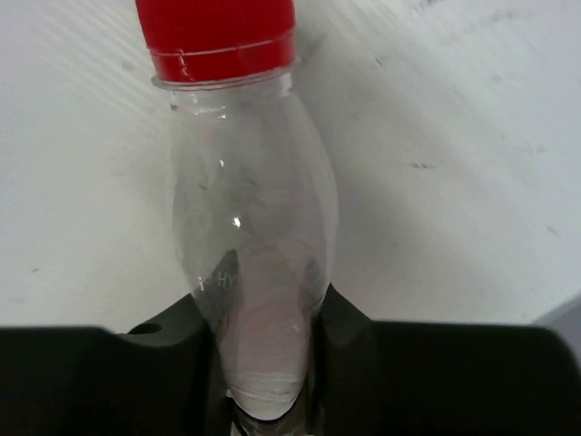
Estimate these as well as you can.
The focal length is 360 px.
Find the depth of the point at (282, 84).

13.0cm

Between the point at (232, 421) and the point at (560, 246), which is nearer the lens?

the point at (232, 421)

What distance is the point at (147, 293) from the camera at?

18.9cm

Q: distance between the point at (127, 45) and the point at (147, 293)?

12.1cm

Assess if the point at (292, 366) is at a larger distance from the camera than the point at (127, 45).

no

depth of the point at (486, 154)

14.8cm

